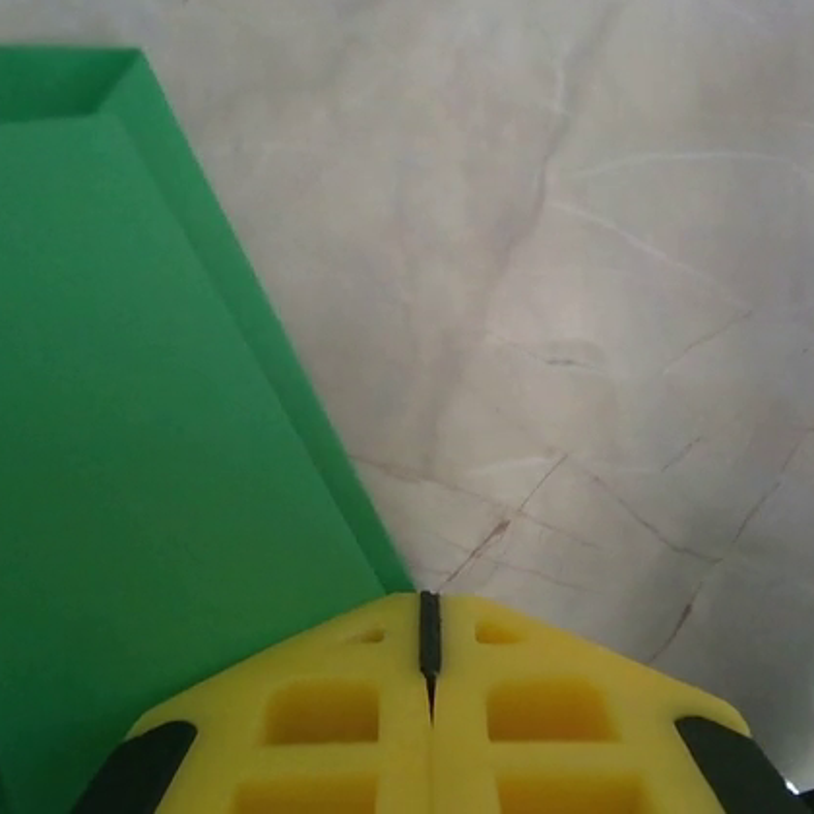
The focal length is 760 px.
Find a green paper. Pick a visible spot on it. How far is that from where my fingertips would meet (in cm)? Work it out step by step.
Where the fingertips would meet: at (431, 639), depth ≈ 9.3 cm
Green paper: at (128, 512), depth ≈ 6.7 cm
Forward = object depth - fingertip depth = 6.7 - 9.3 = -2.6 cm
Right of the fingertips ≈ -2.7 cm
Down from the fingertips ≈ -2.1 cm
Total distance = √(forward² + right² + down²) = √((-2.6)² + (-2.7)² + (-2.1)²) = 4.3 cm
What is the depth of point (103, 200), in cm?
6.4
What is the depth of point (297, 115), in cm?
7.4
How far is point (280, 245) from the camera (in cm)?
7.5
